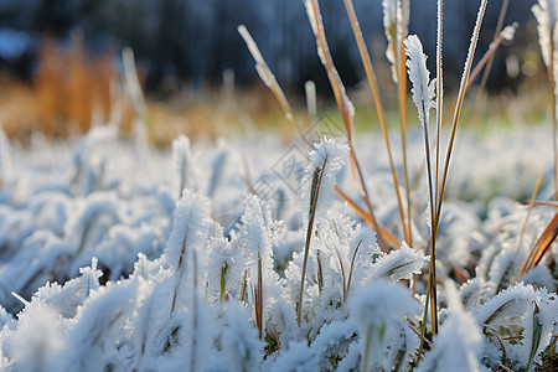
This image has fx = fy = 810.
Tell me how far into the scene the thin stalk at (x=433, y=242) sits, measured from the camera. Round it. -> Around 29 cm
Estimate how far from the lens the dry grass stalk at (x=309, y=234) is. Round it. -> Around 29 cm
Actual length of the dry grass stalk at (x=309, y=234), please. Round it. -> Around 6 cm
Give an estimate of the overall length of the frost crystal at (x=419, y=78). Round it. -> Around 3 cm
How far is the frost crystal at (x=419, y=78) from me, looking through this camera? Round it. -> Around 28 cm
